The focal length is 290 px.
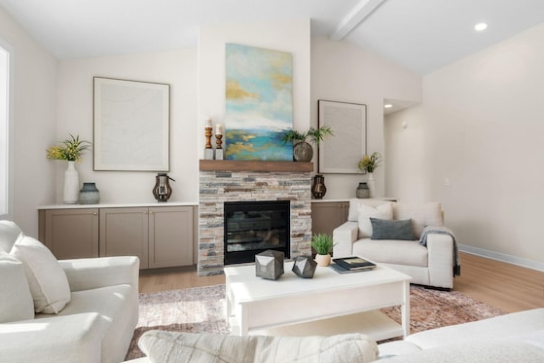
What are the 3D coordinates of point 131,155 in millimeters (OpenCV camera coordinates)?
(-1822, -345, 3919)

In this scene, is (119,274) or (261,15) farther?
(261,15)

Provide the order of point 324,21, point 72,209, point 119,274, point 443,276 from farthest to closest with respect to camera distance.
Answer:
point 324,21 → point 72,209 → point 443,276 → point 119,274

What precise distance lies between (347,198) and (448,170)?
1.71 m

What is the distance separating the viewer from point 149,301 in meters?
2.77

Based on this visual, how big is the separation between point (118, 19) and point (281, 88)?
77.7 inches

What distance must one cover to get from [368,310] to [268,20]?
3640mm

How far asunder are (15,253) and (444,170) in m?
5.32

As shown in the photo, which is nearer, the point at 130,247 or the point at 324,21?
the point at 130,247

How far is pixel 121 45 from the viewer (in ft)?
12.1

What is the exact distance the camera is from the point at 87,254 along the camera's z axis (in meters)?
3.41

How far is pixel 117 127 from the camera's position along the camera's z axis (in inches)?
153

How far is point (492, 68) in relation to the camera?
396 cm

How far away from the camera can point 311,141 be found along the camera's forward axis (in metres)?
4.29

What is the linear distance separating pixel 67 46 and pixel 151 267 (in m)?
2.72

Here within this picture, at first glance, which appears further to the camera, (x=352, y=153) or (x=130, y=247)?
(x=352, y=153)

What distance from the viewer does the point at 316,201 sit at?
169 inches

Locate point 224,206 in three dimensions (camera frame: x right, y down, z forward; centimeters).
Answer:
(-59, 32, 371)

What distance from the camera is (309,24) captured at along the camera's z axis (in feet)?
13.5

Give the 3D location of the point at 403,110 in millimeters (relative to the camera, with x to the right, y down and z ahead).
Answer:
(2630, -1419, 5721)

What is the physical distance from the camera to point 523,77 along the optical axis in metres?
3.61

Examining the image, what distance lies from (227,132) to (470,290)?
10.5ft

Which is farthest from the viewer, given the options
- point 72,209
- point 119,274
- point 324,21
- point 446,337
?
point 324,21
